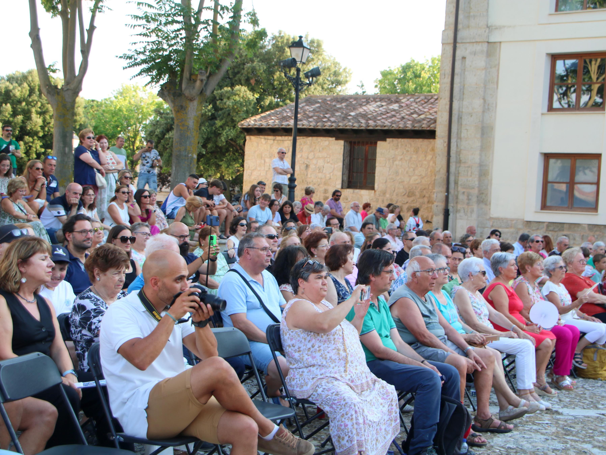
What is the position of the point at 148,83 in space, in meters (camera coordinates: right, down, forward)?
(-3.51, -3.25, 13.31)

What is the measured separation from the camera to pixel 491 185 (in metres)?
16.0

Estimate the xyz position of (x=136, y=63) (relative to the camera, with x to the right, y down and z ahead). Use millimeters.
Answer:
(-3623, -3568, 12776)

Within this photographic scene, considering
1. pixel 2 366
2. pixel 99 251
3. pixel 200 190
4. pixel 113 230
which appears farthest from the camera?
pixel 200 190

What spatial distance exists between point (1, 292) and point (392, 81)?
2009 inches

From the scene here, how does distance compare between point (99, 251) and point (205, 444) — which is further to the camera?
point (99, 251)

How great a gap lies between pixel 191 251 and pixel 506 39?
11649 mm

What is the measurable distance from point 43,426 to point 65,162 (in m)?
9.64

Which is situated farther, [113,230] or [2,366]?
[113,230]

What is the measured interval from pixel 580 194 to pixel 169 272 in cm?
1484

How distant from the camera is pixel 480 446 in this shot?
179 inches

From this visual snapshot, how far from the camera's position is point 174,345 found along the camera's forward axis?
332cm

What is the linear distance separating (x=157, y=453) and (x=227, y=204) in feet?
25.9

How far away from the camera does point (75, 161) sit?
30.8 ft

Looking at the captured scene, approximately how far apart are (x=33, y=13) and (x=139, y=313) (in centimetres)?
1068

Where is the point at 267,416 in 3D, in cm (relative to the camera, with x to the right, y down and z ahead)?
(-21, 109, 340)

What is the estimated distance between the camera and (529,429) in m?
5.01

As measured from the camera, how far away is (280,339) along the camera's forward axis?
4313mm

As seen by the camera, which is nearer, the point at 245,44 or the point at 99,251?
the point at 99,251

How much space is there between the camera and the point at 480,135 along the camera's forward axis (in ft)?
52.0

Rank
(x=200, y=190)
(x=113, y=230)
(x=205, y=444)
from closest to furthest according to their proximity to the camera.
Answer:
1. (x=205, y=444)
2. (x=113, y=230)
3. (x=200, y=190)

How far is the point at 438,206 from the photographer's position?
1642 cm

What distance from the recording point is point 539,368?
6.11 metres
